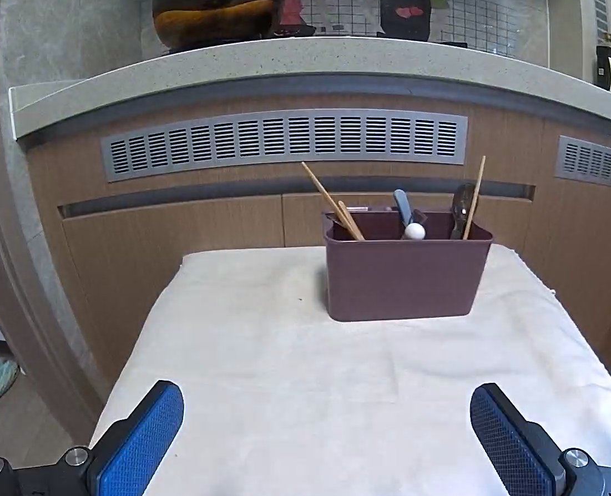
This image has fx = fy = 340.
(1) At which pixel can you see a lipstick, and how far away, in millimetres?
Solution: Can't see any lipstick
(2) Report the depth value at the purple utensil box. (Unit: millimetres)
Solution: Approximately 348 mm
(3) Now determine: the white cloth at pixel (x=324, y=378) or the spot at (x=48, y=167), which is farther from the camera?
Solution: The spot at (x=48, y=167)
